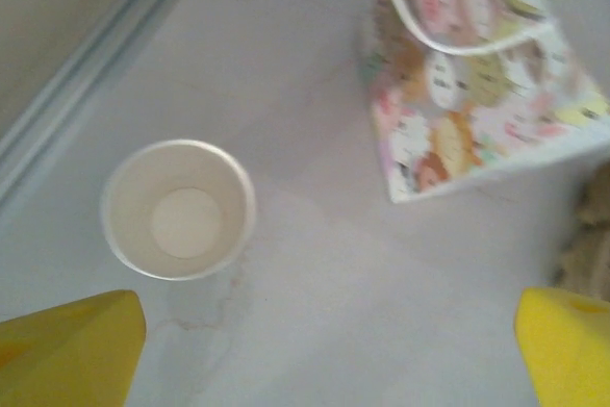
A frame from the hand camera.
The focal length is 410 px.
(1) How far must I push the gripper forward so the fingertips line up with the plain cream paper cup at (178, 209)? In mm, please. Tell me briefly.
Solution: Approximately 225mm.
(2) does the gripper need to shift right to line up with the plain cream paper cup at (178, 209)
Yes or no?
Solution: No.
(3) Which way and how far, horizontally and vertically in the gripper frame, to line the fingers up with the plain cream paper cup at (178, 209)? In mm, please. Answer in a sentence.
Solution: You'd move 126mm to the left and 120mm down.
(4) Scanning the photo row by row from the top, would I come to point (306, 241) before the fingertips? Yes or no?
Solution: Yes.
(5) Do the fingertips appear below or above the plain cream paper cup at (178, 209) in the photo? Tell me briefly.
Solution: The fingertips appear below the plain cream paper cup at (178, 209) in the photo.
